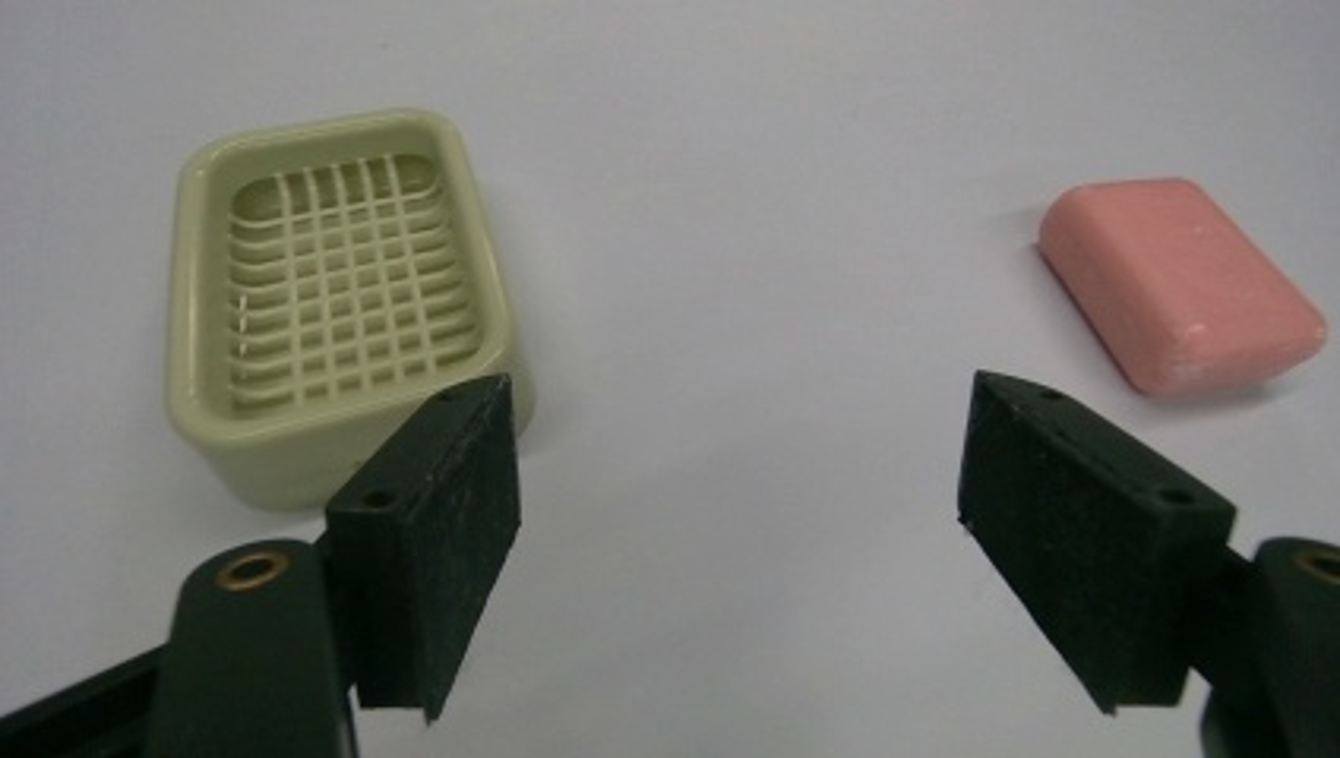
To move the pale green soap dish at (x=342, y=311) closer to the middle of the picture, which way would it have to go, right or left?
Right.
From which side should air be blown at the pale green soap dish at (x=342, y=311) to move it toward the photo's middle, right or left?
Left.
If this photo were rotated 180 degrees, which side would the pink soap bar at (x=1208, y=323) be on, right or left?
Left.
